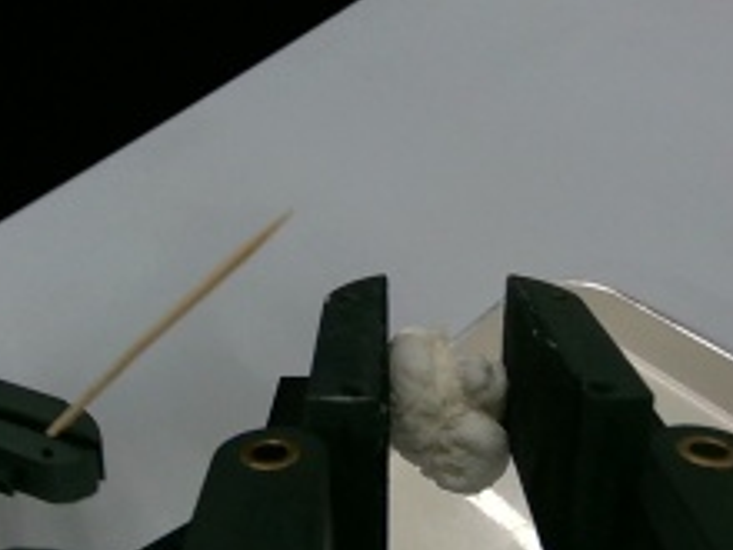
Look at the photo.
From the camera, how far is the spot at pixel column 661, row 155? Roughly 30.5 centimetres.
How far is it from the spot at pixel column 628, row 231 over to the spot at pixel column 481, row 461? Roughly 21.2 centimetres.
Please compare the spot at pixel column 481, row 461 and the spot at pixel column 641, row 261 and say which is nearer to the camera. The spot at pixel column 481, row 461.
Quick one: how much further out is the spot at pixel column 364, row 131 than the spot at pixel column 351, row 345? Roughly 31.7 centimetres.
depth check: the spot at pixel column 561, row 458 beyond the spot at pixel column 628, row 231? No.
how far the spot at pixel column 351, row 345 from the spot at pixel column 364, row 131 Roughly 32.9 centimetres.
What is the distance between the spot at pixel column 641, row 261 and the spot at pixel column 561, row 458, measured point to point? Roughly 20.7 centimetres.
